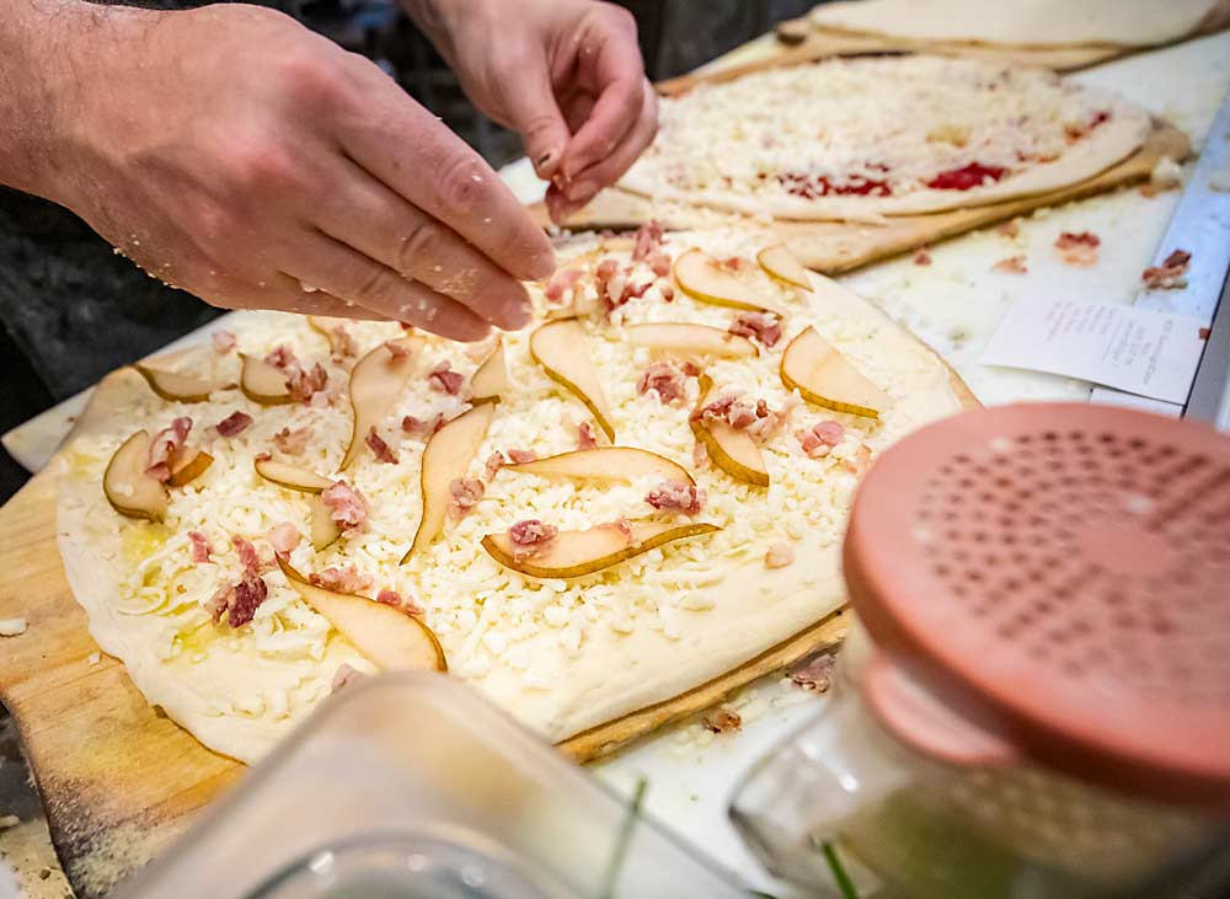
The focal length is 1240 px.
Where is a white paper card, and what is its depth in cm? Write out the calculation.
Location: (1101, 346)
Opposite edges: (995, 333), (1199, 358)
Size in the image = √((1199 - 995)² + (358 - 333)²) = 206 px
True size ≈ 9.1 cm
Distance from the camera = focal length · true size / size in the image = 1240 · 9.1 / 206 = 54.8 cm
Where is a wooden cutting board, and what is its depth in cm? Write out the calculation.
Location: (891, 234)
Opposite edges: (536, 219), (1186, 155)
Size in the image = √((1186 - 536)² + (219 - 155)²) = 653 px
True size ≈ 34.1 cm
Distance from the camera = focal length · true size / size in the image = 1240 · 34.1 / 653 = 64.8 cm
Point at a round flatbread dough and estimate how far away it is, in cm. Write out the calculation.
Location: (882, 138)
Opposite edges: (638, 160), (1151, 123)
Size in the image = √((1151 - 638)² + (160 - 123)²) = 514 px
True size ≈ 29.6 cm
Distance from the camera = focal length · true size / size in the image = 1240 · 29.6 / 514 = 71.4 cm
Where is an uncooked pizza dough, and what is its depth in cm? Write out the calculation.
Location: (458, 582)
Opposite edges: (70, 582), (956, 410)
Size in the image = √((956 - 70)² + (582 - 410)²) = 903 px
True size ≈ 33.2 cm
Distance from the camera = focal length · true size / size in the image = 1240 · 33.2 / 903 = 45.6 cm
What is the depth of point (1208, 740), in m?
0.24
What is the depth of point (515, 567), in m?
0.43
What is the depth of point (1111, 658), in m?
0.25
